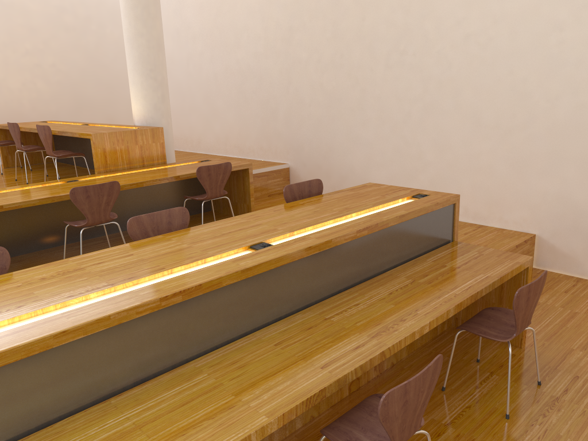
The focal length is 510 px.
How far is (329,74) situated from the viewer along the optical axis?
5.85 m

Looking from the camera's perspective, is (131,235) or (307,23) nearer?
(131,235)

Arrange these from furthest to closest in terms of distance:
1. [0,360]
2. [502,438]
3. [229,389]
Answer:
[502,438] > [229,389] > [0,360]

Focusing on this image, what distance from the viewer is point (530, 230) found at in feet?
14.9

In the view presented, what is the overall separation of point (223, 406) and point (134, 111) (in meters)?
4.64

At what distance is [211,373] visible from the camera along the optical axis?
1.97m

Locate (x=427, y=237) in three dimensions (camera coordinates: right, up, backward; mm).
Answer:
(850, -108, -3241)

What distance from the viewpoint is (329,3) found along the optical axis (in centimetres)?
563

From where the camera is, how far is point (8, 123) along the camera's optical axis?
5825 millimetres

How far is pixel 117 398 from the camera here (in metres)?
1.83

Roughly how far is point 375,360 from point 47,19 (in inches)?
308

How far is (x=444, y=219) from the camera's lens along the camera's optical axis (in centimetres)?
336

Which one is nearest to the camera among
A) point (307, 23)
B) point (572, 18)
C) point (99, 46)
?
point (572, 18)

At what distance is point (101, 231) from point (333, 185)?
2687 millimetres

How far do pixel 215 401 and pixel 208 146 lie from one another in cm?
642

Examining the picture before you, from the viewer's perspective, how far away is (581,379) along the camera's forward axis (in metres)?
2.88

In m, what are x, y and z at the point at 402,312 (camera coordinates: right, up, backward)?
(0.52, -0.44, -2.42)

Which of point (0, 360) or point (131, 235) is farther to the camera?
point (131, 235)

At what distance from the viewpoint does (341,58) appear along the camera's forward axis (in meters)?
5.68

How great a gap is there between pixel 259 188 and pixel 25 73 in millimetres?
4199

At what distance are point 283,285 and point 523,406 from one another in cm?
145

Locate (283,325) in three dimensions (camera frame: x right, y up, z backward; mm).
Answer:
(-46, -481, -2340)

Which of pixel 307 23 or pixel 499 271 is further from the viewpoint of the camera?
pixel 307 23
